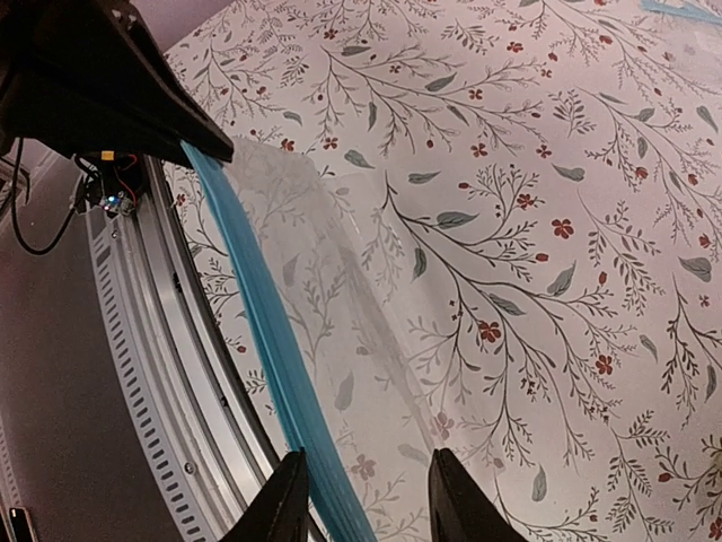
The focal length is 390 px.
- viewer distance to the bag @ x=328, y=272: 303 mm
- point-to-point distance the bag @ x=328, y=272–the zipper @ x=254, y=306: 199 mm
- proximity winner the zipper @ x=254, y=306 vs the spot at pixel x=209, y=413: the zipper @ x=254, y=306
- the spot at pixel x=502, y=202 range from camera: 280 mm
- the spot at pixel x=566, y=352–the spot at pixel x=53, y=326 distance: 564 mm
- the spot at pixel x=429, y=42/the spot at pixel x=566, y=352 closer to camera: the spot at pixel x=566, y=352
